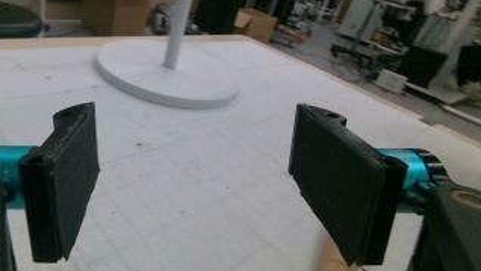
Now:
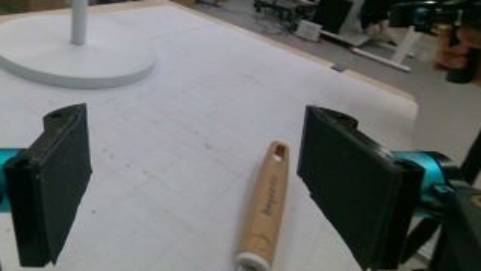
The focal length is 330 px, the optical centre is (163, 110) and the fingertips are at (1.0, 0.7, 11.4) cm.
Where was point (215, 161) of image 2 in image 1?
[293, 188]
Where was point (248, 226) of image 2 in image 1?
[327, 252]
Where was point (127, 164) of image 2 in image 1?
[212, 177]
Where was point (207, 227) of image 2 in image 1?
[286, 246]
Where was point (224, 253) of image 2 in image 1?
out of view
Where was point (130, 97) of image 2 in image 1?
[215, 120]
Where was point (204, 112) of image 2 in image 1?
[283, 143]
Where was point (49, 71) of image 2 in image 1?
[145, 88]
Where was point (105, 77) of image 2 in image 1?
[192, 99]
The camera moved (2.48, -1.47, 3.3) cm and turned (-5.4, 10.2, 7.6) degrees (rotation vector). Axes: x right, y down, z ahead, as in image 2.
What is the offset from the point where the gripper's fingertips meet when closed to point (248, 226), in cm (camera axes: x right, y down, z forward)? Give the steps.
Match in image 1: (327, 252)
Lens distortion: small
Corrected for the turn = (327, 252) rotated by (5.4, -10.2, -7.6) degrees = (269, 191)
Parallax in y = 191 - 226 = -35 px
Pixels from centre = 191 - 110 = 81 px
Depth = (focal length · move down - pixels from centre · move ahead) / parallax = (330 · (-1.47) - 81 · 3.3) / (-35) = (-485.1 - 267.3) / (-35) = -752.4 / (-35) = 21.5 cm
Right of the camera = (x - centre x) · depth / focal length = (248 - 163) · 21.5 / 330 = 5.5 cm
Down from the camera = (y - centre y) · depth / focal length = (226 - 110) · 21.5 / 330 = 7.6 cm
Offset = (right, down, depth) - fingertips = (5.5, 7.6, 21.5) - (1.0, 0.7, 11.4) = (4.5, 6.9, 10.1) cm
Would closing now pinch that exact spot? no
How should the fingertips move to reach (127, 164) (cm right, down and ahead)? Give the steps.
Match in image 1: (212, 177)
Lens distortion: small
Corrected for the turn = (212, 177) rotated by (5.4, -10.2, -7.6) degrees = (159, 142)
Parallax in x = 159 - 127 = 32 px
Pixels from centre = 159 - 163 = -4 px
Depth = (focal length · move right - pixels from centre · move ahead) / parallax = (330 · 2.48 - (-4) · 3.3) / 32 = (818.4 - (-13.2)) / 32 = 831.6 / 32 = 26.0 cm
Right of the camera = (x - centre x) · depth / focal length = (127 - 163) · 26.0 / 330 = -2.8 cm
Down from the camera = (y - centre y) · depth / focal length = (164 - 110) · 26.0 / 330 = 4.3 cm
Offset = (right, down, depth) - fingertips = (-2.8, 4.3, 26.0) - (1.0, 0.7, 11.4) = (-3.8, 3.6, 14.6) cm
Would closing now pinch that exact spot? no
